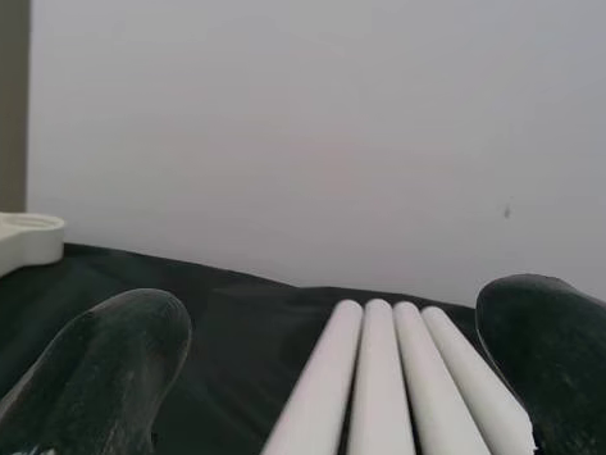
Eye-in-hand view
Depth check: which is nearer the camera, the legs at (379, 437) or pixel (106, 318)? -> pixel (106, 318)
How much distance separates the camera from pixel (487, 440)? [cm] Roughly is fine. -> 24 cm
If I'm looking through this camera, how far away is pixel (300, 303)? [cm] Roughly is fine. -> 48 cm
Taking pixel (112, 324) as the closer one, how much farther is pixel (297, 323)? [cm] Roughly is fine. -> 35 cm
Let me check the distance from the legs at (379, 437) to pixel (55, 232). [cm] Roughly is fine. -> 38 cm
How far does the camera sit from pixel (55, 232)? [cm] Roughly is fine. -> 48 cm
distance camera pixel (100, 274)
[cm] Roughly is fine. -> 45 cm
